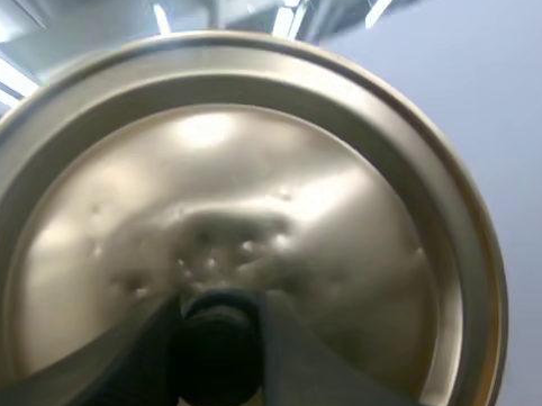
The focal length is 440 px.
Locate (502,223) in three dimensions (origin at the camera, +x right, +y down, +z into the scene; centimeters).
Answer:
(25.5, 2.2, 47.8)

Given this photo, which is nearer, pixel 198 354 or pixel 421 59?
pixel 198 354

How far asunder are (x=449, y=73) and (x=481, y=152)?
0.305 feet

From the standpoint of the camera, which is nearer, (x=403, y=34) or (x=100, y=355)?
(x=100, y=355)

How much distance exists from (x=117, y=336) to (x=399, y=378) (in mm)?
100

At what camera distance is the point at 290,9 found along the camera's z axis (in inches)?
135.78

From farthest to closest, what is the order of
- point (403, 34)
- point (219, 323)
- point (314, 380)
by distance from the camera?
point (403, 34) > point (219, 323) > point (314, 380)

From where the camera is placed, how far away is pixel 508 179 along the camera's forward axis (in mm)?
480

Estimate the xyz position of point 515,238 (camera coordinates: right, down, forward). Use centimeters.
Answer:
(27.1, 4.0, 48.0)

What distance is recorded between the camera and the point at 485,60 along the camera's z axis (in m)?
0.48

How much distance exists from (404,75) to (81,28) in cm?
261.3

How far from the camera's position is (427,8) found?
47.4cm

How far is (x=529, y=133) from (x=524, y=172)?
0.146 feet

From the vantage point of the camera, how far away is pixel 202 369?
114 millimetres

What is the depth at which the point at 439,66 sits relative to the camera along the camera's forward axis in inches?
18.62

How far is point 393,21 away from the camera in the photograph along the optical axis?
46.9 centimetres

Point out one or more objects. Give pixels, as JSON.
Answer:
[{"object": "round gold-coloured metal lid", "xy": [242, 190]}]

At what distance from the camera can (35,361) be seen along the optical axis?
14.4 centimetres
